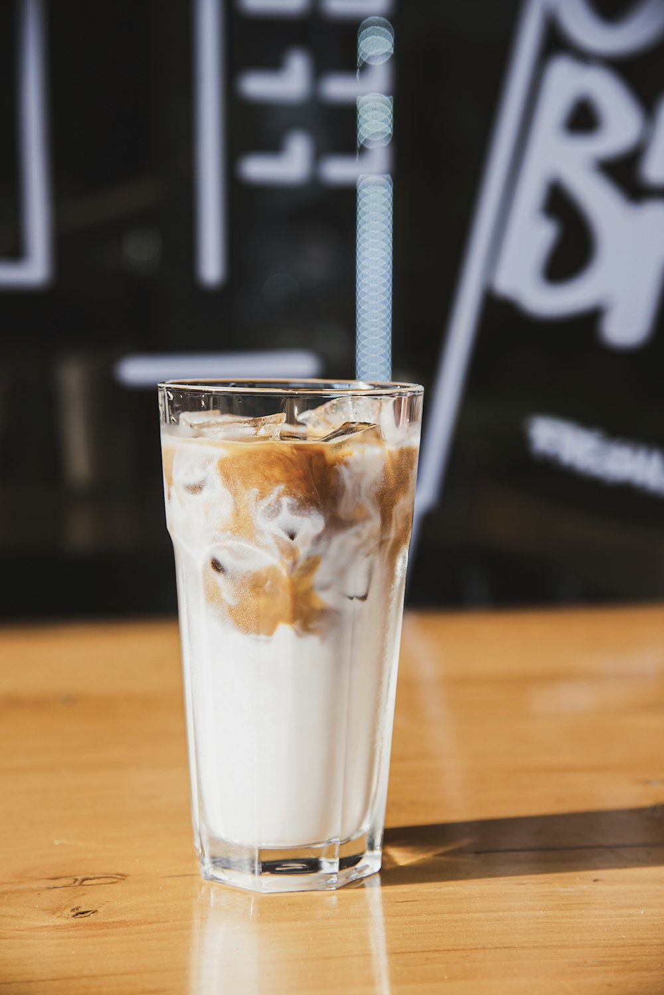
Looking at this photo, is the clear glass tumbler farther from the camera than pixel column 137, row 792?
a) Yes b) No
b)
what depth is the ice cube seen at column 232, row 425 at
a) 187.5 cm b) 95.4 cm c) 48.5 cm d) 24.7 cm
c)
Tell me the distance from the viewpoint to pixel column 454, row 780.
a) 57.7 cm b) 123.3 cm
a)
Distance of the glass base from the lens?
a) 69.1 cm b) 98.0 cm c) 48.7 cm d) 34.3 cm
c)
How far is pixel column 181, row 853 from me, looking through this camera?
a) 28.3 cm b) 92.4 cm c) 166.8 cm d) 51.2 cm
d)
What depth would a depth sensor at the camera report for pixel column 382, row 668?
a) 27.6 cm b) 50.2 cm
b)
